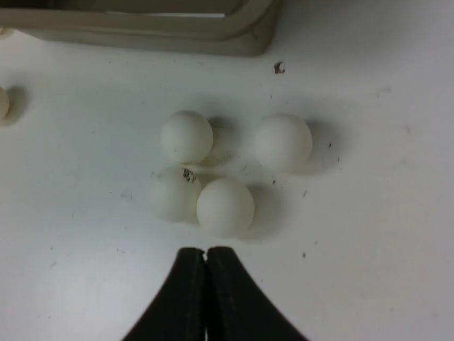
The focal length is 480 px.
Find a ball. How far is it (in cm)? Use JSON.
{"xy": [224, 208], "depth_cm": 31.8}
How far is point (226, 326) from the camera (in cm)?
8.1
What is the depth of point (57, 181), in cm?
42.3
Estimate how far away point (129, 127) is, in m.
0.409
